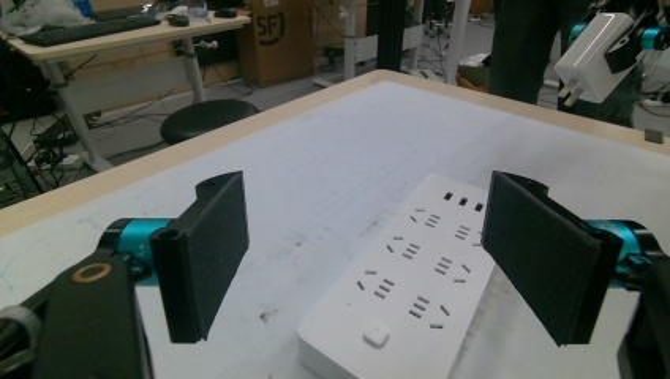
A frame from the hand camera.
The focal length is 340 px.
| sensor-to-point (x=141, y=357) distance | 5 cm |
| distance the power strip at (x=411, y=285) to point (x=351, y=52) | 227 cm |
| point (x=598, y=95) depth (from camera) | 27 cm |
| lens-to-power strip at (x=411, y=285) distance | 23 cm |
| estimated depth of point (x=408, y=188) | 37 cm |
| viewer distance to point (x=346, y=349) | 19 cm |
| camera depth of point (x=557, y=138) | 47 cm |
